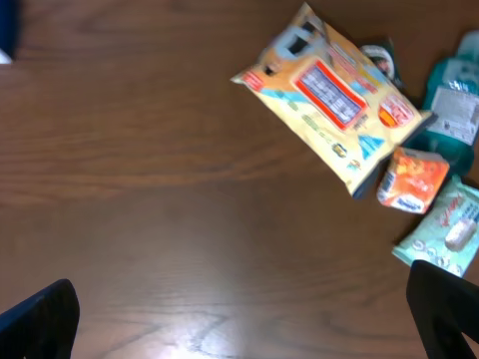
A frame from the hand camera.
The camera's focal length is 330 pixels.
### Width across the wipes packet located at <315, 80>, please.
0.12 m

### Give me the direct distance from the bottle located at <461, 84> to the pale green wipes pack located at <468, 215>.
0.16 m

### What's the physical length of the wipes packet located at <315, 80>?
0.20 m

